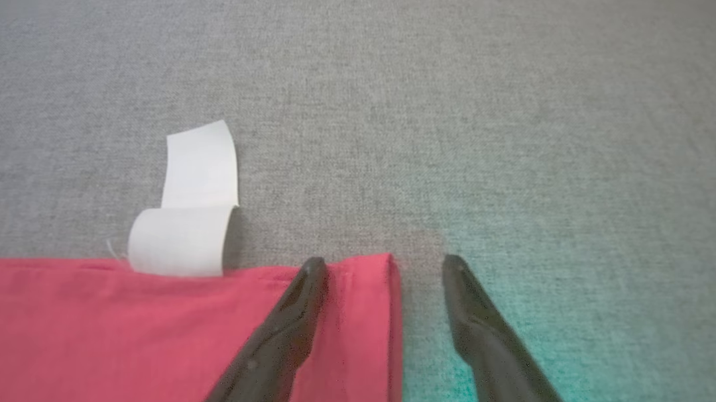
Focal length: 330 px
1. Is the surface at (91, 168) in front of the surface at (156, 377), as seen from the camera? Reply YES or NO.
NO.
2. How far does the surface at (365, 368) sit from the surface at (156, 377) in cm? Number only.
5.8
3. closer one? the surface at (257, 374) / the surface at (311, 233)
surface at (257, 374)
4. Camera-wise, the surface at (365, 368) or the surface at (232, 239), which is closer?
surface at (365, 368)
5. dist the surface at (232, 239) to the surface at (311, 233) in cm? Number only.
2.6
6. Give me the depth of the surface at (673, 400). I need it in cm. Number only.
8.1
